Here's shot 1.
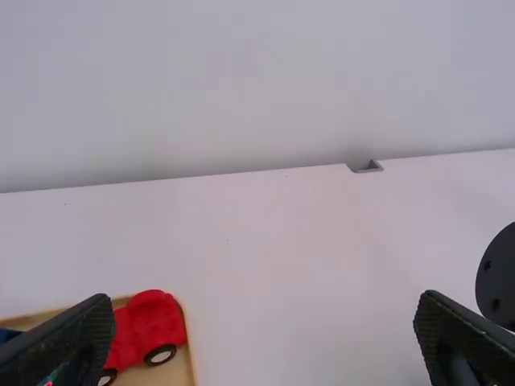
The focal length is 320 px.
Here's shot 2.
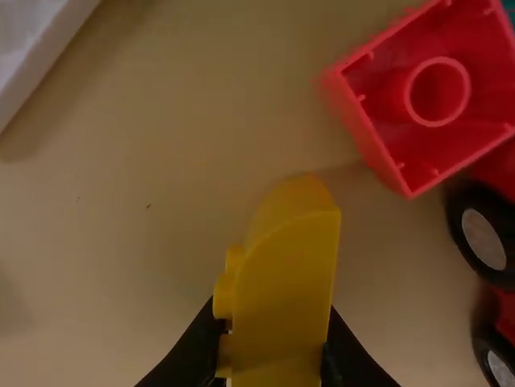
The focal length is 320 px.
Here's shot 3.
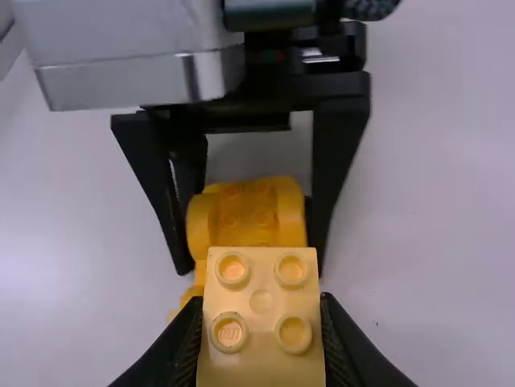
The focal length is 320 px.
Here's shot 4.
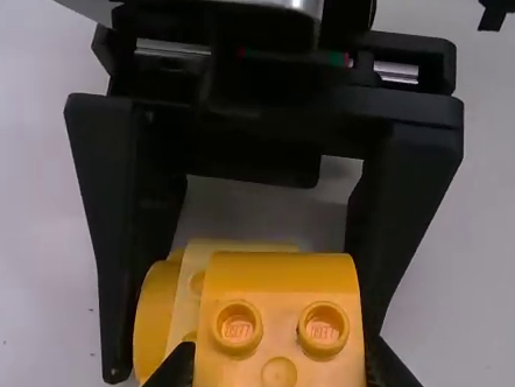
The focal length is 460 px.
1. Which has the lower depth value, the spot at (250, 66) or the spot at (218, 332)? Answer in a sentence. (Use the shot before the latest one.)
In the depth comparison of the spot at (250, 66) and the spot at (218, 332), the closer one is the spot at (218, 332).
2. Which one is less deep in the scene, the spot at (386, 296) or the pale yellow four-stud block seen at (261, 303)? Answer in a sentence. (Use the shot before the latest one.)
In the comparison between the spot at (386, 296) and the pale yellow four-stud block seen at (261, 303), the closer to the camera is the pale yellow four-stud block seen at (261, 303).
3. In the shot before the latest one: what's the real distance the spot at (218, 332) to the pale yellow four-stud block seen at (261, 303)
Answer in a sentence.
Measured point to point, the spot at (218, 332) and the pale yellow four-stud block seen at (261, 303) are 0.014 m apart.
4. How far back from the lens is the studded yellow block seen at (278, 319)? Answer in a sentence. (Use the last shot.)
Along the camera's viewing axis, the studded yellow block seen at (278, 319) is 0.085 m out.
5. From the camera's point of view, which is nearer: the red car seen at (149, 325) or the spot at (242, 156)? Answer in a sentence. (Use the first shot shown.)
Measured from the camera, the closer of the red car seen at (149, 325) and the spot at (242, 156) is the red car seen at (149, 325).
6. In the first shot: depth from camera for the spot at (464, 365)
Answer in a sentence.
The spot at (464, 365) is at a depth of 0.080 m.
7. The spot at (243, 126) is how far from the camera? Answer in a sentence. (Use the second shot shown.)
The estimated depth of the spot at (243, 126) from the camera is 0.084 m.
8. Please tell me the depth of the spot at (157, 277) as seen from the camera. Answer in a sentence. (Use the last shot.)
Along the camera's viewing axis, the spot at (157, 277) is 0.127 m out.
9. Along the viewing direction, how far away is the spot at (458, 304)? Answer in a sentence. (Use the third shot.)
The depth of the spot at (458, 304) is 0.146 m.
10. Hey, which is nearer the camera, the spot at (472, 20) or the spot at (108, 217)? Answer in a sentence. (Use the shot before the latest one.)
Looking at the spot at (472, 20) and the spot at (108, 217), what sits nearer the lens is the spot at (108, 217).
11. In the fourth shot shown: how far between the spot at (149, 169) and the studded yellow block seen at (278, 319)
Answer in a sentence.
A string stretched from the spot at (149, 169) to the studded yellow block seen at (278, 319) would measure 0.064 m.
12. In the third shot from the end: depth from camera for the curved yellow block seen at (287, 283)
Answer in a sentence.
The curved yellow block seen at (287, 283) lies at roughly 0.064 m from the camera.
